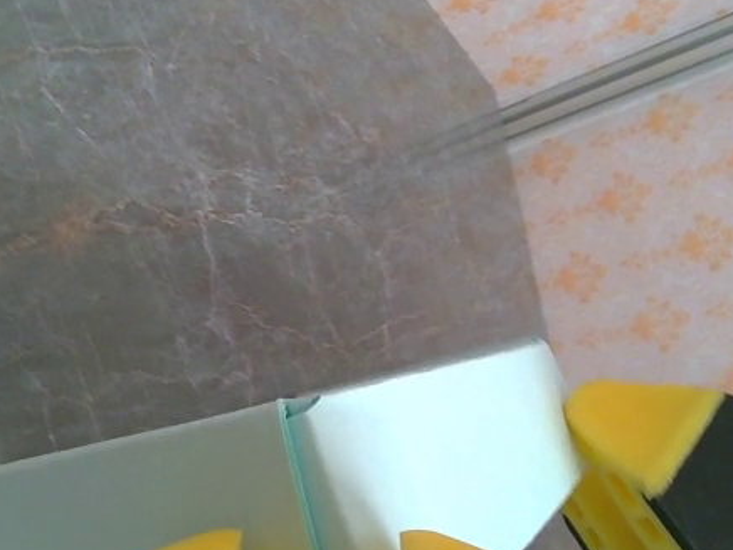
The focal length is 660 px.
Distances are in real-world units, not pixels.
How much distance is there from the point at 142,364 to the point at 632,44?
0.69 metres

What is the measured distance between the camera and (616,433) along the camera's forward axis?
0.612ft

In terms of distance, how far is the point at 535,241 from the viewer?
2.488 feet

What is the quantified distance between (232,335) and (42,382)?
8.4cm

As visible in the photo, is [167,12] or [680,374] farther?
[680,374]

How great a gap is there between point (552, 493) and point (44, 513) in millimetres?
115

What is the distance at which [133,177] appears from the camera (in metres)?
0.22

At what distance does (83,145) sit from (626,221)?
625 mm

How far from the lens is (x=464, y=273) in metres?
0.50

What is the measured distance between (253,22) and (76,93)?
0.14 meters

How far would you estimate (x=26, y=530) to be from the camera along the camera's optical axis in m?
0.11

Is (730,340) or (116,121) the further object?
(730,340)

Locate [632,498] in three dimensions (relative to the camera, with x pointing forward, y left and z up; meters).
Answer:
(0.179, -0.071, -0.060)

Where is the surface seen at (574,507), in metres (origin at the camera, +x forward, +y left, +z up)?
(0.222, -0.069, -0.078)

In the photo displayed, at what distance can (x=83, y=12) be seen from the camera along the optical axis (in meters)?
0.22

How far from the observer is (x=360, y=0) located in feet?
1.52

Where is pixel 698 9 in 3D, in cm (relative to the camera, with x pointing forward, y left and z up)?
(68.8, -32.1, 25.7)

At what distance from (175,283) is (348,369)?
0.11 meters

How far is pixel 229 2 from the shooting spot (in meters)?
0.31

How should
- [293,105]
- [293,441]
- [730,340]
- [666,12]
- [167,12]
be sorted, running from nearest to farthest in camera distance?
[293,441], [167,12], [293,105], [730,340], [666,12]

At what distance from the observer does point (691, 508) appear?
6.66 inches

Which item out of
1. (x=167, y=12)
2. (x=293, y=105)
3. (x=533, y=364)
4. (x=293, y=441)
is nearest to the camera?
(x=293, y=441)

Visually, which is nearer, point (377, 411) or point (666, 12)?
point (377, 411)
